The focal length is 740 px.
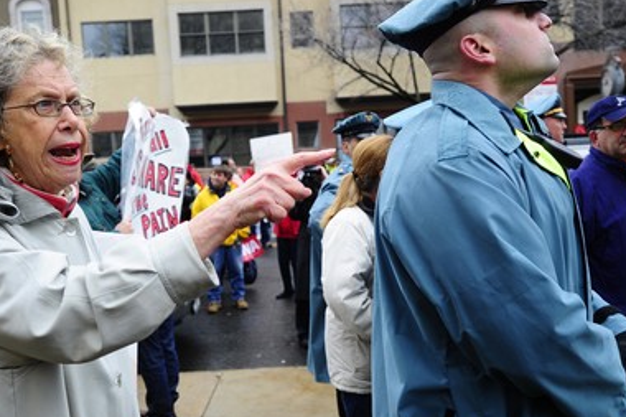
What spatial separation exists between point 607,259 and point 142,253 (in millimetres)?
2784

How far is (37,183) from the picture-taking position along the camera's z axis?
6.15 ft

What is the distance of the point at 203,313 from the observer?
981cm

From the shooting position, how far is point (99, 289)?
148cm

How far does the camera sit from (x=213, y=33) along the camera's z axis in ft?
84.5

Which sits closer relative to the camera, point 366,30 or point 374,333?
point 374,333

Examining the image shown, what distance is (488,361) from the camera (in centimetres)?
160

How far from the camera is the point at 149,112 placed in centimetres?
462

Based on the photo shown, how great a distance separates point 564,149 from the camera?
198cm

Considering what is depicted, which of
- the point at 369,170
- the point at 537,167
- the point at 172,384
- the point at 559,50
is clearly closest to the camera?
the point at 537,167

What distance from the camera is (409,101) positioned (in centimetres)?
2403

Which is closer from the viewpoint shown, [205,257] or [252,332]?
[205,257]

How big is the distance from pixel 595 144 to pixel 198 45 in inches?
916

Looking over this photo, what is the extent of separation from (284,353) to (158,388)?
2.59 meters

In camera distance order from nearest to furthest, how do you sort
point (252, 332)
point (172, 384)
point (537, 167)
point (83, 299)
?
point (83, 299) → point (537, 167) → point (172, 384) → point (252, 332)

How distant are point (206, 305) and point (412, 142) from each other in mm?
8727

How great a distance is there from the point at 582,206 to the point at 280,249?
7.04 meters

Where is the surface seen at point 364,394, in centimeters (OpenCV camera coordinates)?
(25, 89, 347)

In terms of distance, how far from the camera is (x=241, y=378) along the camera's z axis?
639 cm

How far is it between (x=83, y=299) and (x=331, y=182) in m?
3.47

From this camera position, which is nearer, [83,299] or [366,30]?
[83,299]

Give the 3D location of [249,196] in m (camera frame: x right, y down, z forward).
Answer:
(-0.13, -0.02, 1.54)

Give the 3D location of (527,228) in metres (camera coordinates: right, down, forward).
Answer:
(0.48, 0.04, 1.63)
